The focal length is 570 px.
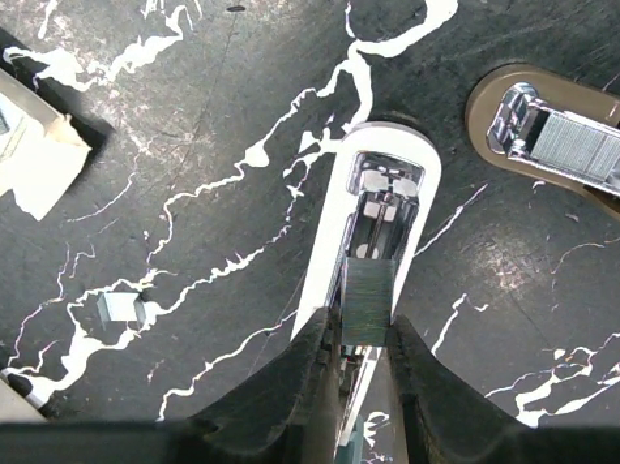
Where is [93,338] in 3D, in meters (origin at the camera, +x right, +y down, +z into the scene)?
(-0.075, 0.037, 0.205)

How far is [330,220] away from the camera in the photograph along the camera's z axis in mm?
168

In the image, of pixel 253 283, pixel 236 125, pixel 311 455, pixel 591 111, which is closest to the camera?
pixel 311 455

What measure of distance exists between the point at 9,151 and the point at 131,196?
33 mm

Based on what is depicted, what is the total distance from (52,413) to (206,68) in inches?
5.88

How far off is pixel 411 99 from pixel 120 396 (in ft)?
0.499

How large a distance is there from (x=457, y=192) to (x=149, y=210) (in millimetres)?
94

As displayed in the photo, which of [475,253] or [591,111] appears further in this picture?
[475,253]

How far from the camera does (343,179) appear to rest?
16.2 centimetres

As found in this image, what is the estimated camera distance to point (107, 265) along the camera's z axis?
19.0 centimetres

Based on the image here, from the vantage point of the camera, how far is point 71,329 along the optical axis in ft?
0.667

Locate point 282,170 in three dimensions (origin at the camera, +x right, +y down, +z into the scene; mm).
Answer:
(-7, -18, 168)

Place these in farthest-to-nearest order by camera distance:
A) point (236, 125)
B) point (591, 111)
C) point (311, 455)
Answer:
point (236, 125) → point (591, 111) → point (311, 455)

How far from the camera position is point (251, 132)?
16.4 cm

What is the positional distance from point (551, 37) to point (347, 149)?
0.062 metres

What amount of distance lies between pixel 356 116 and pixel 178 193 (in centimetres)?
5.9

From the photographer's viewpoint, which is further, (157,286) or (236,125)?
(157,286)

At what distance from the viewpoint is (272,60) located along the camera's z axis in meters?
0.154

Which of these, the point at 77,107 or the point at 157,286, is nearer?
the point at 77,107

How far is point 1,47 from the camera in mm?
160

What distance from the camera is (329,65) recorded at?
0.503 ft

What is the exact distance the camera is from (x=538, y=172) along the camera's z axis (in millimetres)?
151

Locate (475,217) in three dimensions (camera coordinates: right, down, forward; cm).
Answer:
(5.1, -0.5, 16.9)
